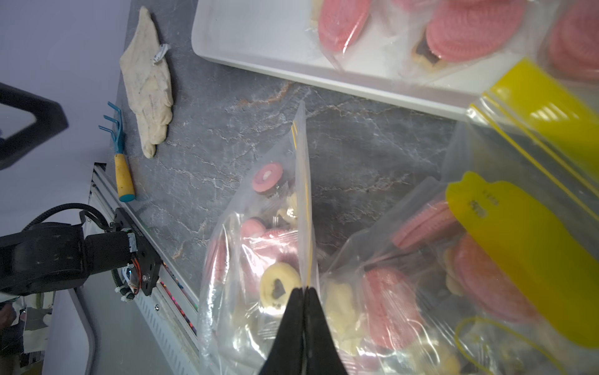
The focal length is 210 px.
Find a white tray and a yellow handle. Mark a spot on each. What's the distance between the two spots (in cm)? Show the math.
White tray: at (252, 35), depth ≈ 24.1 cm
Yellow handle: at (123, 175), depth ≈ 41.4 cm
Gap across the image ≈ 32.9 cm
Depth gap = 41.4 - 24.1 = 17.3 cm
Straight-line distance = sqrt(gap across the image^2 + depth gap^2) = sqrt(32.9^2 + 17.3^2) = 37.2 cm
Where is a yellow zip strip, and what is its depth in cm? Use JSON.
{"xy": [489, 120], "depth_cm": 10.8}
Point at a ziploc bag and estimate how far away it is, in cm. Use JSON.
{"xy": [260, 247], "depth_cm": 18.2}
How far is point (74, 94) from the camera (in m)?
0.467
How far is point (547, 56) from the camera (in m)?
0.112
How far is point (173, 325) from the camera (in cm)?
32.4
